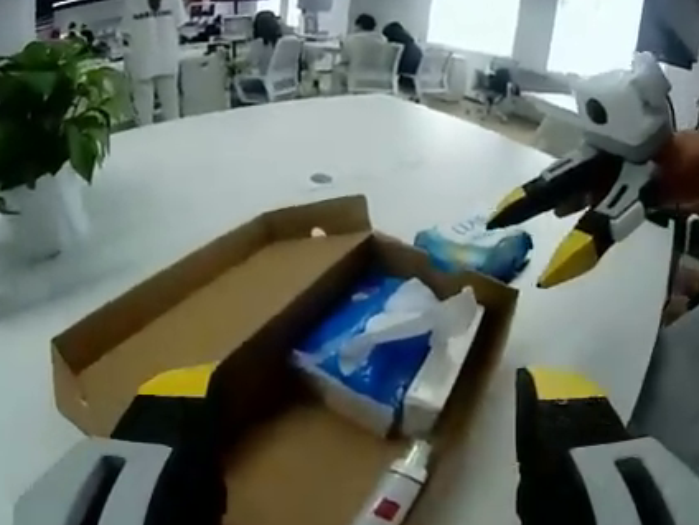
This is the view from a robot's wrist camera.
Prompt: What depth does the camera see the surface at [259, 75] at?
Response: 2.61 metres

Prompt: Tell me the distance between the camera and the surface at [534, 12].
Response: 3.71 metres

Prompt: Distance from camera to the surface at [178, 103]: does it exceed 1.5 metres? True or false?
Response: True

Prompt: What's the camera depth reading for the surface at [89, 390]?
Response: 0.21 metres

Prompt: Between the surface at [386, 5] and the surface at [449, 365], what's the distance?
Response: 7.22 metres

